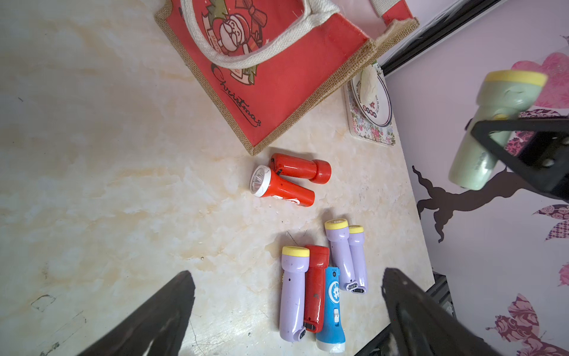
Distance (the surface at (348, 99), the tote bag at (307, 101)): 379 millimeters.
Distance (the surface at (421, 146), the surface at (261, 222)): 689 millimeters.
Distance (the surface at (144, 26), the surface at (265, 52)): 233 millimeters.
Distance (the surface at (467, 288), the surface at (488, 137)): 677 millimeters.
which nearer the surface at (144, 26) or the surface at (421, 146): The surface at (144, 26).
measured depth of the tote bag at (307, 101): 230 millimeters.
the surface at (488, 137) camera depth: 209 millimeters.
